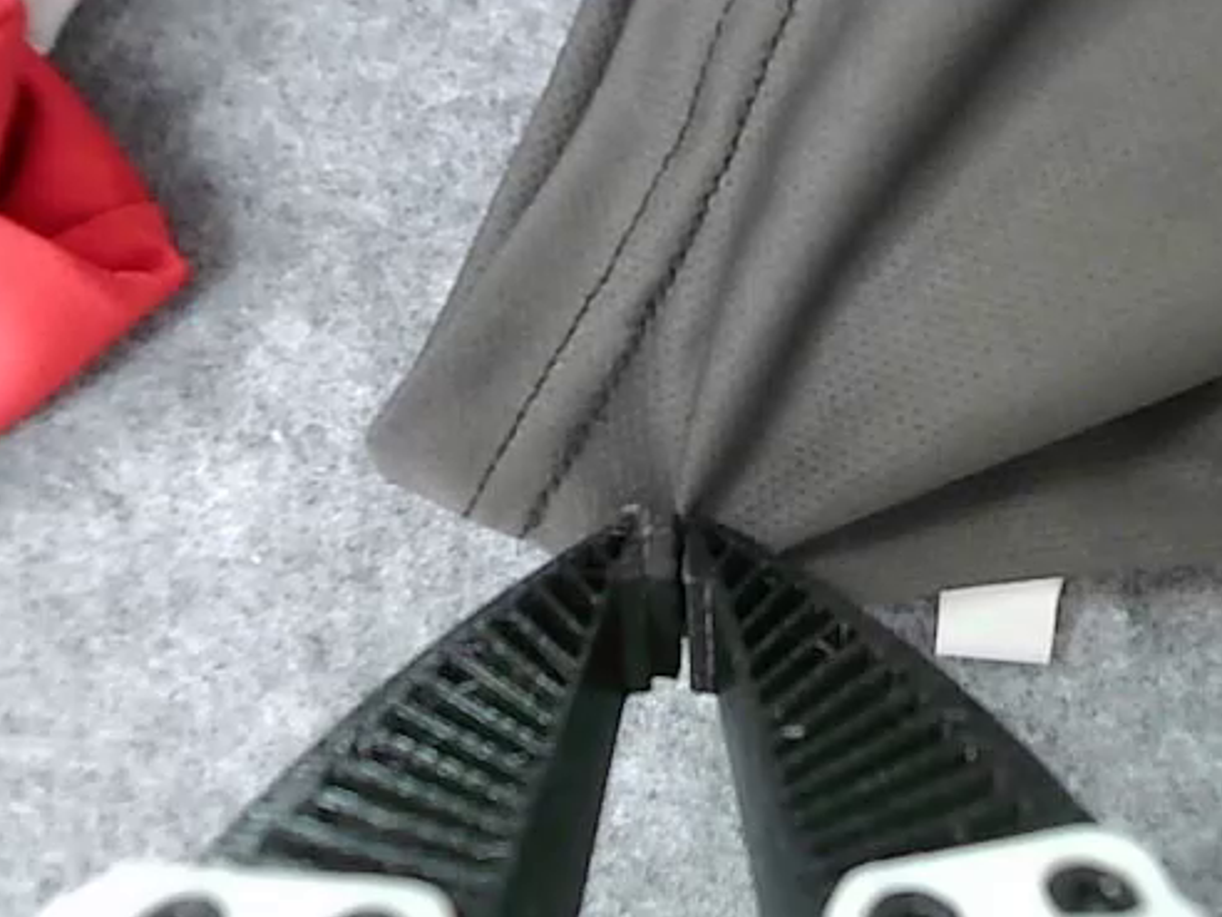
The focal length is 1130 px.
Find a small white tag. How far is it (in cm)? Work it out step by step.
Position in the image: (1002, 622)
Edges: (936, 614), (1055, 622)
Span in the image = √((1055 - 936)² + (622 - 614)²) = 119 px
Physical span ≈ 1.5 cm
Depth = focal length × physical span / span in the image = 1130 × 1.5 / 119 = 14.2 cm
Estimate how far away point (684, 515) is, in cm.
13.2
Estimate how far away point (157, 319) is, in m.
0.149
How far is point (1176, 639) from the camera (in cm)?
14.0
